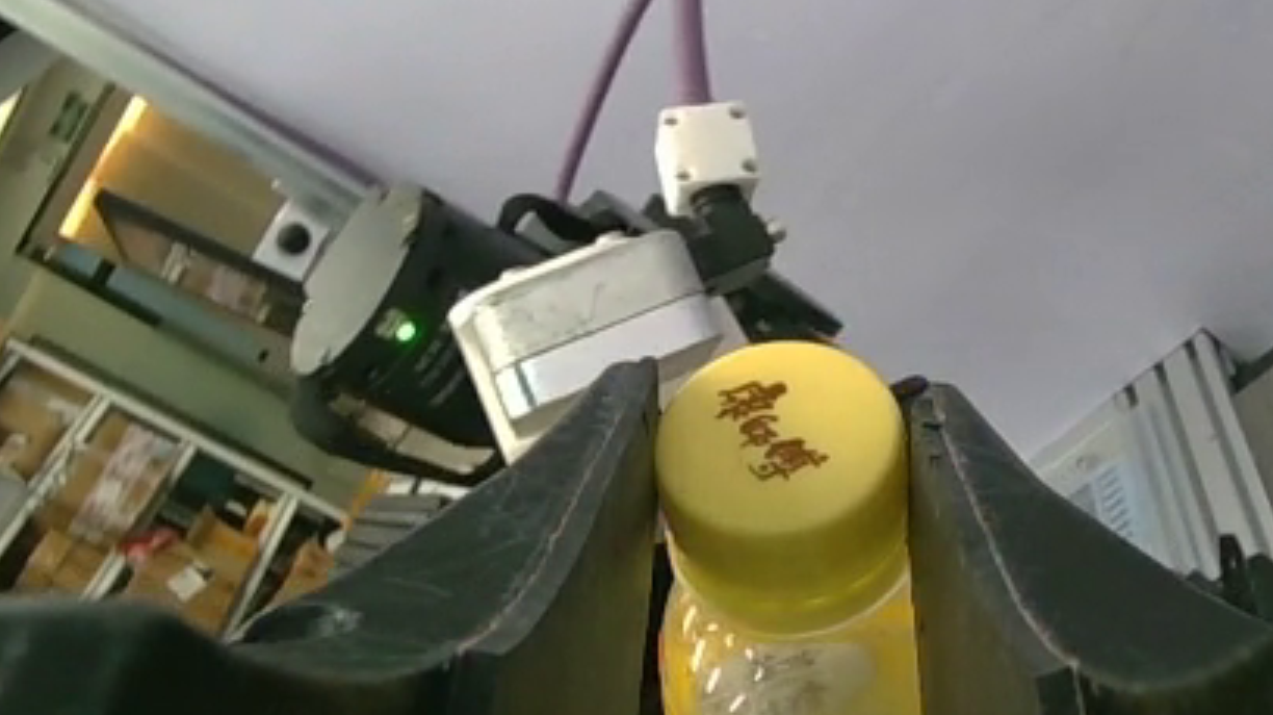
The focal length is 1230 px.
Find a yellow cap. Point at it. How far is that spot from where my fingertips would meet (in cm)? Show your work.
Where the fingertips would meet: at (783, 390), depth ≈ 14.9 cm
Yellow cap: at (784, 432), depth ≈ 14.7 cm
Forward = object depth - fingertip depth = 14.7 - 14.9 = -0.2 cm
Right of the fingertips ≈ 0.0 cm
Down from the fingertips ≈ 0.5 cm
Total distance = √(forward² + right² + down²) = √((-0.2)² + 0.0² + 0.5²) = 0.5 cm
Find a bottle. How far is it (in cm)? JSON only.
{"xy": [790, 666], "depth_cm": 16.2}
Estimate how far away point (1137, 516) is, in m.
0.864
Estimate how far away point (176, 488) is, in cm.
388.7
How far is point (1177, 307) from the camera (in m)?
0.916
